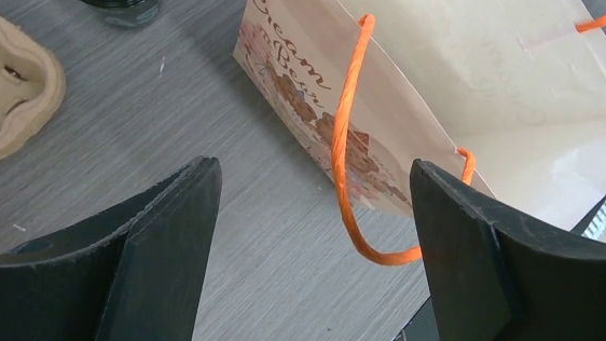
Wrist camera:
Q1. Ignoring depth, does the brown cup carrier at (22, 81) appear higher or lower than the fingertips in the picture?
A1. Higher

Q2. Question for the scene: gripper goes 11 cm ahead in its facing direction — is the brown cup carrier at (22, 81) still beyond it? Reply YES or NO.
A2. YES

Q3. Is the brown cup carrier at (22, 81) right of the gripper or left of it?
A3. Left

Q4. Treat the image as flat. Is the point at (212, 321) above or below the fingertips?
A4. Below

